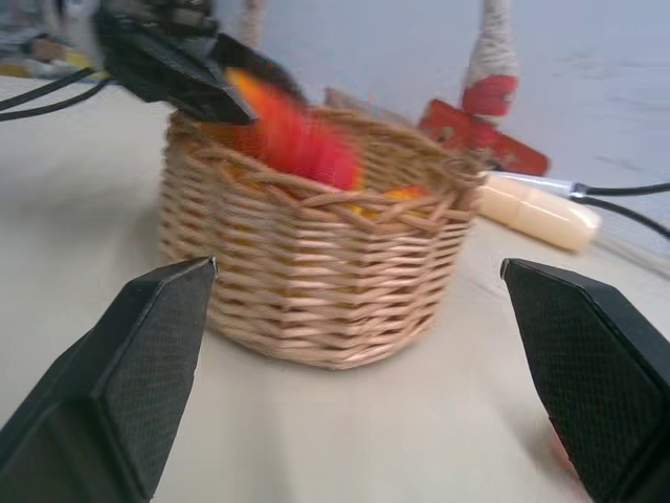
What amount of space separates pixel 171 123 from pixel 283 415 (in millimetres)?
163

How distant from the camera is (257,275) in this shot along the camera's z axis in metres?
0.213

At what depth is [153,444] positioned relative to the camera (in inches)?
2.60

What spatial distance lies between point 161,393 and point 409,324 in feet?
0.644

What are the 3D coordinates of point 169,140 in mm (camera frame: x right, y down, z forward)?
(-89, -60, 225)

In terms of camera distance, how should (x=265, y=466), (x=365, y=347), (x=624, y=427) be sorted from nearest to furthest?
(x=624, y=427), (x=265, y=466), (x=365, y=347)

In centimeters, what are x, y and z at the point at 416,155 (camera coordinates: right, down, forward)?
(7.0, -7.8, 34.4)

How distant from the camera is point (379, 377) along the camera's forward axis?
9.35 inches

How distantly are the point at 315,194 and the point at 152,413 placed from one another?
0.447ft

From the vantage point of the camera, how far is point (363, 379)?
233mm

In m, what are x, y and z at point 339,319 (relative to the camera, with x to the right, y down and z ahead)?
(0.004, 0.036, 0.219)

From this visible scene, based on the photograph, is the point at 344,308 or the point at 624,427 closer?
the point at 624,427

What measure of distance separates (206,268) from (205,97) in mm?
124

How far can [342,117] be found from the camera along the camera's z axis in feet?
1.184

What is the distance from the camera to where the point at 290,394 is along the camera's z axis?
21.1 centimetres

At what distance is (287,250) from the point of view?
0.203 metres

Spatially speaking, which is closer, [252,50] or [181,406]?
[181,406]

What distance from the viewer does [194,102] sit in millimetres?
193

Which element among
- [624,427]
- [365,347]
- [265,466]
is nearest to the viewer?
[624,427]

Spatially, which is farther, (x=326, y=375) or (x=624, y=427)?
(x=326, y=375)

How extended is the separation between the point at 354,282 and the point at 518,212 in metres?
0.398

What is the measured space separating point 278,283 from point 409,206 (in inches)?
2.95

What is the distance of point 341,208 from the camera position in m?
0.190
